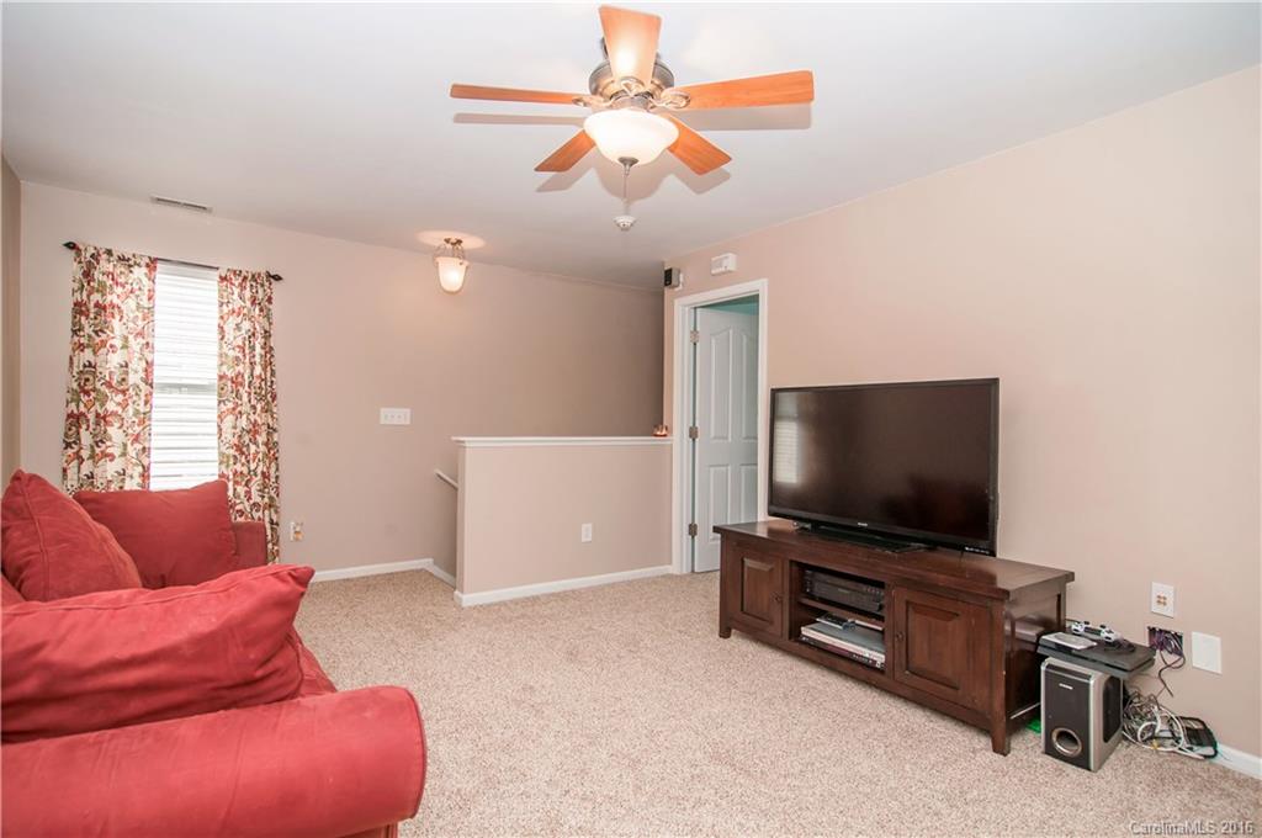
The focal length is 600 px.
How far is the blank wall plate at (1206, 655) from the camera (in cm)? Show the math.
Edges: (1206, 633), (1206, 671)
Actual span: about 13.6 cm
Span in the image = 671 - 633 = 38 px
Depth = focal length * actual span / span in the image = 600 * 13.6 / 38 = 214.7 cm
